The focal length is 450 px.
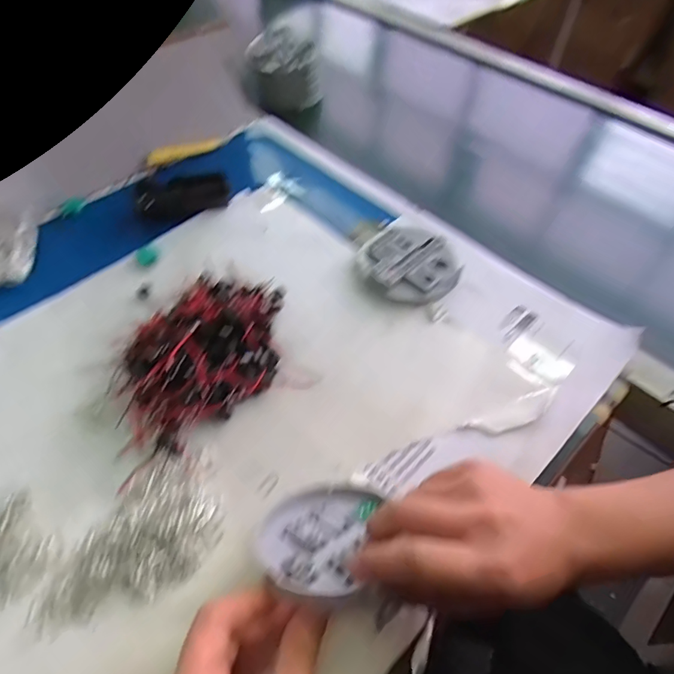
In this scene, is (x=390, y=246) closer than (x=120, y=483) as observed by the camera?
No

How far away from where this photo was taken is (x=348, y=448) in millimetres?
402

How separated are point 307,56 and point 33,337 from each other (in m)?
0.544

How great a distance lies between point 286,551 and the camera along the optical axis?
29.6 centimetres

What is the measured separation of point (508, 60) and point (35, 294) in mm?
812

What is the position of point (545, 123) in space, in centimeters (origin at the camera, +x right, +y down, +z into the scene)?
(39.5, -40.4, 85.8)

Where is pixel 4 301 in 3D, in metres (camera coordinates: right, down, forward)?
(-0.340, -0.036, 0.463)

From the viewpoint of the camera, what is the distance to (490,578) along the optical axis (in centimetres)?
23.0

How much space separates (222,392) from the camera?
0.387m

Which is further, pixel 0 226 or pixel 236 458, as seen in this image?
pixel 0 226

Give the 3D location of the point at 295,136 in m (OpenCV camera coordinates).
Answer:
(-0.058, -0.277, 0.628)

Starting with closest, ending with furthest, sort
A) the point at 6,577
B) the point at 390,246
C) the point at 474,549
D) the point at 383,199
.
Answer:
the point at 474,549
the point at 6,577
the point at 390,246
the point at 383,199

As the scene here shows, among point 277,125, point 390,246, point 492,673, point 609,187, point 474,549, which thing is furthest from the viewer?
point 609,187

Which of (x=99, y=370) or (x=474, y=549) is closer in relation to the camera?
(x=474, y=549)

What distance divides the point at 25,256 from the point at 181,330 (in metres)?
0.225

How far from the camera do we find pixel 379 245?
47.7 centimetres

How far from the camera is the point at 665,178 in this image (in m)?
0.656

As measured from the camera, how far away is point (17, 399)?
1.289ft

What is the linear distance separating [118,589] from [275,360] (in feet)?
0.683

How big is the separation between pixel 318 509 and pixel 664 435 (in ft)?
1.041

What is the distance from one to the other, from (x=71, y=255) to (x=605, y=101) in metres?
0.803

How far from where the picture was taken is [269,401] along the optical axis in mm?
398

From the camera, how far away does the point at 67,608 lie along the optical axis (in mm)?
305
